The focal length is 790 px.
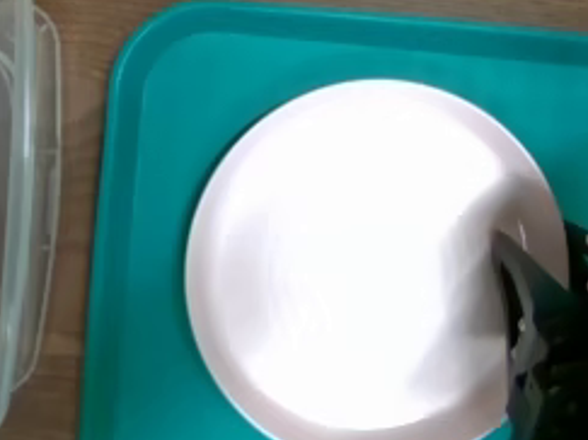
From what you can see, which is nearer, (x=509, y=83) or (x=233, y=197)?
(x=233, y=197)

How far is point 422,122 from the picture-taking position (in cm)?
39.2

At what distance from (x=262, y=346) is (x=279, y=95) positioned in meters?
0.125

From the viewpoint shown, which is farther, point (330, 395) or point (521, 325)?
point (330, 395)

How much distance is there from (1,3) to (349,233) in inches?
7.75

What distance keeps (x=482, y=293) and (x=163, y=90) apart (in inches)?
7.47

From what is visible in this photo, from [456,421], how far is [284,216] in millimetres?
132

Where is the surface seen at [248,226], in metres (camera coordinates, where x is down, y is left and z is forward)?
(0.002, 0.023, 0.387)

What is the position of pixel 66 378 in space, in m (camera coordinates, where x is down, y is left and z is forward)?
(0.078, 0.112, 0.389)

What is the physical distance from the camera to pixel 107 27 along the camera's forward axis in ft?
1.265

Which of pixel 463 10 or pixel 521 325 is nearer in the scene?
pixel 521 325

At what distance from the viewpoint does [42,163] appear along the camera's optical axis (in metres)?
0.376

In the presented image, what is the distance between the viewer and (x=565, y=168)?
41.1 cm

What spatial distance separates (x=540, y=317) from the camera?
1.068 feet

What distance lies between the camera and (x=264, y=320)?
1.281 feet

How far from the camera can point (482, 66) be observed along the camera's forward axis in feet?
1.325

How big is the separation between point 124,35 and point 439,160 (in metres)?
0.170

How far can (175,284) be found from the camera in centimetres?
39.1

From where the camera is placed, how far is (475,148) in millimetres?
395

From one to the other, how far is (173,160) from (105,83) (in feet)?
0.169

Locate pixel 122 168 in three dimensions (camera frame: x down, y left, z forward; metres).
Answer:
(-0.026, 0.084, 0.382)
